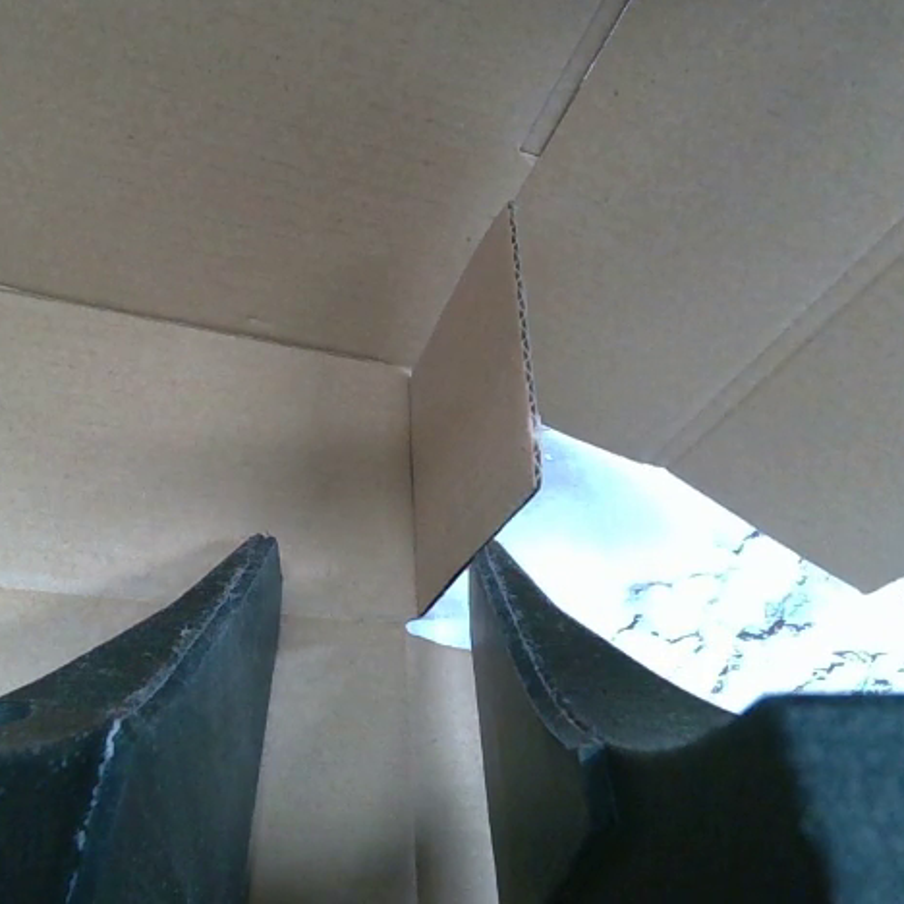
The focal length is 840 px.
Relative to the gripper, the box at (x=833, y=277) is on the right.
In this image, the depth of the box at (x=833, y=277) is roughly 145mm.
